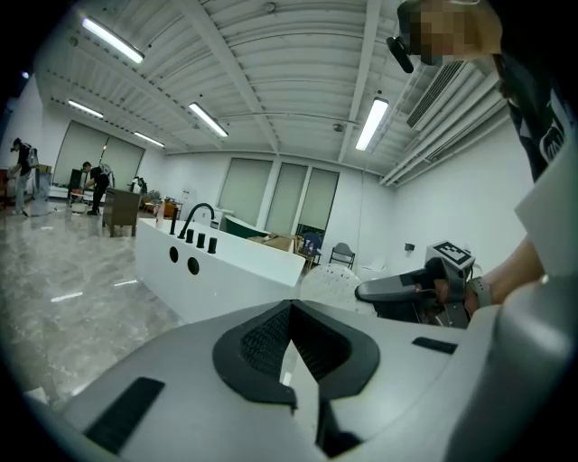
**Where along the depth axis is the surface at (358, 223), counting from the camera in m?**
3.34 metres.

**Where along the depth axis is the surface at (256, 272), counting from the camera in m?**
0.63 metres.

**Where along the depth axis is the surface at (308, 140), counting from the camera in m?**
2.95 metres.

**Where along the depth axis is the surface at (314, 179), counting from the camera in m?**
3.64 metres.

**Where along the depth axis is the surface at (385, 256), counting from the camera in m?**
2.99 metres.

**Where along the depth axis is the surface at (385, 193), counting from the camera in m?**
3.18 metres.

**What's the camera depth reading for the surface at (349, 253) in m?**
3.04 metres.

